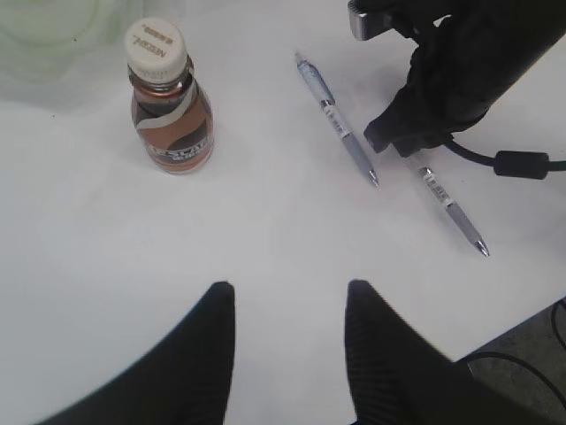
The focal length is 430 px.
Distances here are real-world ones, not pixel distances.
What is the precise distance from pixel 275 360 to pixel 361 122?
232mm

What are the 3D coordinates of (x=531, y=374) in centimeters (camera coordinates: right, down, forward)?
(62.8, 44.5, 111.0)

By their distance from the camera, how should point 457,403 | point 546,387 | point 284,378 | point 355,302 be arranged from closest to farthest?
point 457,403
point 355,302
point 284,378
point 546,387

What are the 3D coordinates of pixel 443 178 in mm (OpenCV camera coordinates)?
(154, -19, 422)

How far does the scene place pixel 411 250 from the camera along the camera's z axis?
15.81 inches

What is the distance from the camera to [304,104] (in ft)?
1.372

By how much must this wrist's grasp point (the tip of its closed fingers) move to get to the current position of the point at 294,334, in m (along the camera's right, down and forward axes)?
(0.007, 0.084, 0.251)

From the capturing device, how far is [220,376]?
0.324ft

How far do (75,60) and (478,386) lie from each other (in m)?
0.420

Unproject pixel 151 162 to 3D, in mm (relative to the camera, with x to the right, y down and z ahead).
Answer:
(-117, -31, 386)

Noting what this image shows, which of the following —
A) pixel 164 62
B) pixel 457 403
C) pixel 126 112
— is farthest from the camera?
pixel 126 112

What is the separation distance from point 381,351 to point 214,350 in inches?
1.35

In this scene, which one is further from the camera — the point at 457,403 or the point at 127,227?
the point at 127,227

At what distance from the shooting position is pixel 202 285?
1.210 ft

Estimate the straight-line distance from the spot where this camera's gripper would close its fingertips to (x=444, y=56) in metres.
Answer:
0.208

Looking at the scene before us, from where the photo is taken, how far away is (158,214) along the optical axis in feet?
1.236

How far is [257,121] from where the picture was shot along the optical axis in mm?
408

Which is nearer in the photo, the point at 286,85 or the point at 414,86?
the point at 414,86

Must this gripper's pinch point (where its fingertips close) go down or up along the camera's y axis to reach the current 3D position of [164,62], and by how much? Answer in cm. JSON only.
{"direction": "up", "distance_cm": 10.5}

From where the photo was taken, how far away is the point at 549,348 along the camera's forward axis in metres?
1.147

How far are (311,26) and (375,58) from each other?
0.072 m

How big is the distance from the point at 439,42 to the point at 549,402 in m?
1.184

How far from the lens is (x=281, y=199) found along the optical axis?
1.295 ft

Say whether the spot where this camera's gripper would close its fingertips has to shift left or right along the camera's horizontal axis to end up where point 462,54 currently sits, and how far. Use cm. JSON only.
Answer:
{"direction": "right", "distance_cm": 10.0}

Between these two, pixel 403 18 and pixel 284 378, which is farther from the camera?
pixel 284 378

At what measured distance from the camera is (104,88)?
0.394m

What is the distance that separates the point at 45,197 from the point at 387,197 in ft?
0.984
